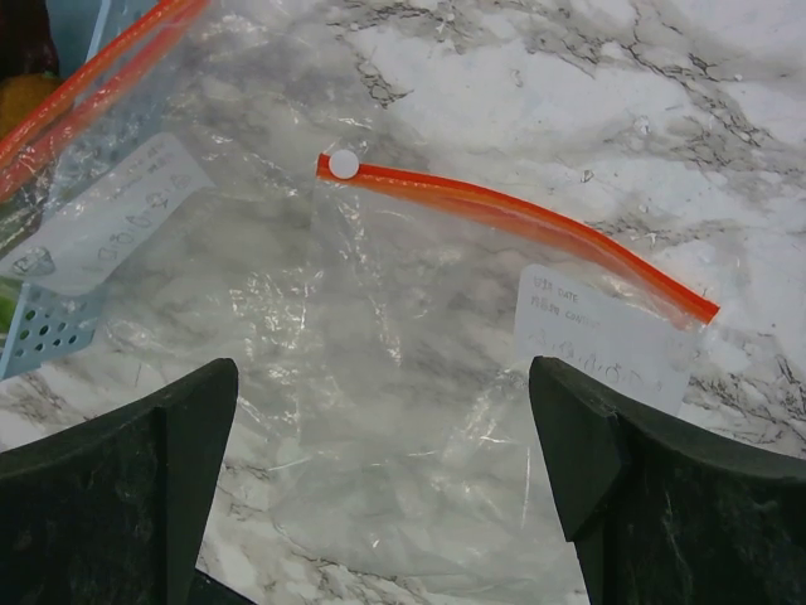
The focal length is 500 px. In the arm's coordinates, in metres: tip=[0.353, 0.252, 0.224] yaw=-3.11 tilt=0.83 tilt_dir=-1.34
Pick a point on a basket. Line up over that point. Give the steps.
Basket: pixel (52, 324)
Going straight down, the gripper lands at: (449, 309)
Gap right in the picture ~ -0.280 m
Gap up in the picture ~ -0.011 m
Picture right, in the arm's axes = (cos(yaw), sin(yaw)) = (cos(-3.11), sin(-3.11)) = (-1.000, -0.032)
Picture up, in the arm's axes = (-sin(yaw), cos(yaw)) = (0.032, -1.000)
Move = gap right * picture right + gap up * picture up = -0.280 * (-1.000, -0.032) + (-0.011) * (0.032, -1.000) = (0.280, 0.020) m
New position = tip + move = (0.353, 0.252) + (0.280, 0.020) = (0.633, 0.272) m
Distance to move = sqrt(0.280**2 + 0.020**2) = 0.281 m
Already lined up (within 0.02 m)? 0.281 >= 0.02, so no
